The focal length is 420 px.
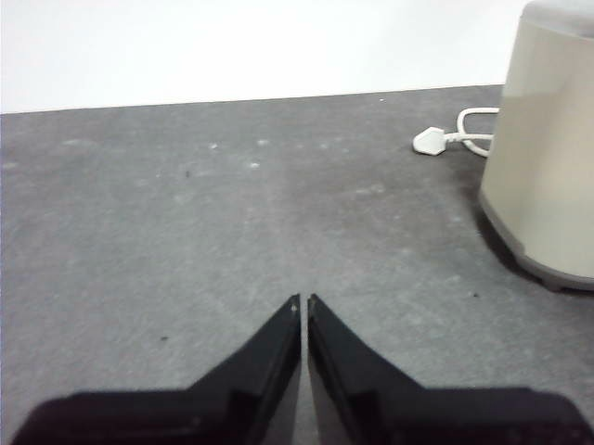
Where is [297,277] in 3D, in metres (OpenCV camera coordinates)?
(-0.005, 0.042, 0.326)

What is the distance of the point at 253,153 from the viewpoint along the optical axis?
52.7 cm

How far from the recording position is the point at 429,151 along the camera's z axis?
519mm

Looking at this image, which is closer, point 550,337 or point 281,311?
point 281,311

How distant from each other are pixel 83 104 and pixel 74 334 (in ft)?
1.72

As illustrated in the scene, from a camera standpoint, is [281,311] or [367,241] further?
[367,241]

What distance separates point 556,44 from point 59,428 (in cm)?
30.7

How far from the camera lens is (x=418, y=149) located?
523mm

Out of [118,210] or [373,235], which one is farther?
[118,210]

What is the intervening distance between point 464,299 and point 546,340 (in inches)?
2.17

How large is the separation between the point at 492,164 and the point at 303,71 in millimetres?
431

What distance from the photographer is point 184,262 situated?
343 millimetres

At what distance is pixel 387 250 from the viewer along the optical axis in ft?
1.16

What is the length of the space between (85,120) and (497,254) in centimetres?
58.9

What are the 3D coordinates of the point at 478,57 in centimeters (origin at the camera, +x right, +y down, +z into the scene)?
(30.6, -29.2, 74.3)

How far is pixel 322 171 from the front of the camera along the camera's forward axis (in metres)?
0.48

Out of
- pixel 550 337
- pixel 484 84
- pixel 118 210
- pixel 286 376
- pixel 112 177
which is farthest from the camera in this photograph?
pixel 484 84

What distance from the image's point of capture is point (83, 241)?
0.37m

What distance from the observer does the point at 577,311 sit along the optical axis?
29.2 centimetres

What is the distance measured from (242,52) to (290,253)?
1.485 feet

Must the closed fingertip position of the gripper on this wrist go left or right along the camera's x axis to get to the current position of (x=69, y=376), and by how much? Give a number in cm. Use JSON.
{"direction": "left", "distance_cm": 14.0}

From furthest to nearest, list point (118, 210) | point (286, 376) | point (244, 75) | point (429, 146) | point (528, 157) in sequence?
point (244, 75) > point (429, 146) > point (118, 210) > point (528, 157) > point (286, 376)

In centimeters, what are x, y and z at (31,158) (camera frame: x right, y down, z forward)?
(-33.5, -8.0, 52.0)

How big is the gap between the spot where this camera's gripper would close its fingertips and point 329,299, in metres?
0.18

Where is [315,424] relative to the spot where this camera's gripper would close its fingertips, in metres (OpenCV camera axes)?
(0.006, 0.080, 0.093)

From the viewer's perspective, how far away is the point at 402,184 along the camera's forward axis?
45.4cm

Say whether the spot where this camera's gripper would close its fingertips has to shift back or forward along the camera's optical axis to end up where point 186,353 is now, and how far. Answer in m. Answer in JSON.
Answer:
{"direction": "forward", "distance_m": 0.133}
